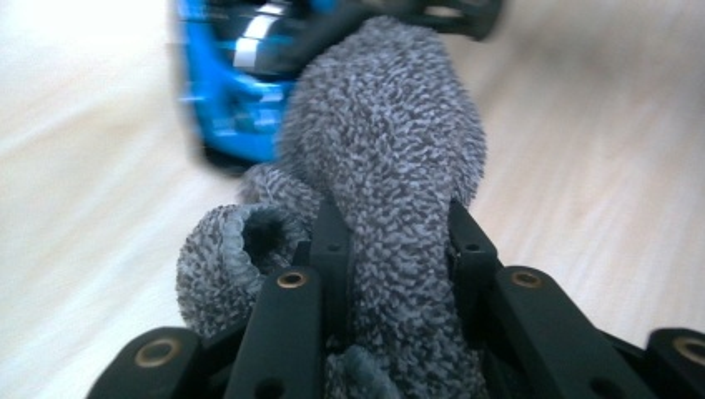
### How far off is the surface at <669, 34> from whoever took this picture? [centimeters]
~25.0 centimeters

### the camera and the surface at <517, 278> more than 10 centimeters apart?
no

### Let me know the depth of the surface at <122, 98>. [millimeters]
~170 millimeters

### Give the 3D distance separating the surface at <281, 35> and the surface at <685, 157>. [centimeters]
~23.7 centimeters

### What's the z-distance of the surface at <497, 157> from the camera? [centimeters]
~19.0 centimeters

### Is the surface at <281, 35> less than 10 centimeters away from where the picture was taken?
no

